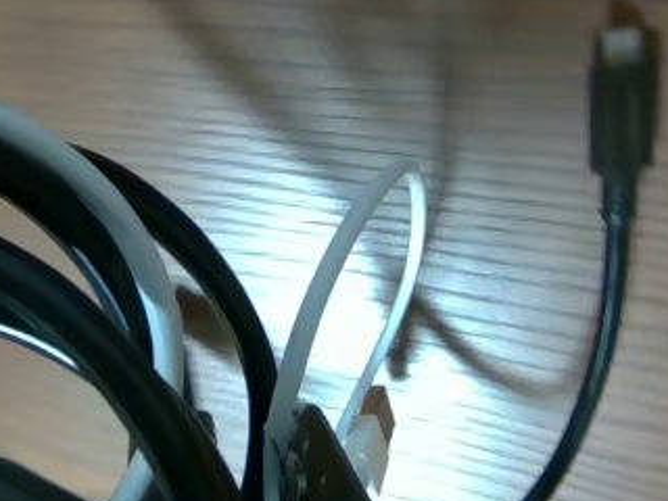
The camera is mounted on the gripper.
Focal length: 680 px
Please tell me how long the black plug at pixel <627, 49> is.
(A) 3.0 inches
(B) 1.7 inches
(B)
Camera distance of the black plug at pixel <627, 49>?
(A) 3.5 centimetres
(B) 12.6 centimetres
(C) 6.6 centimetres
(B)
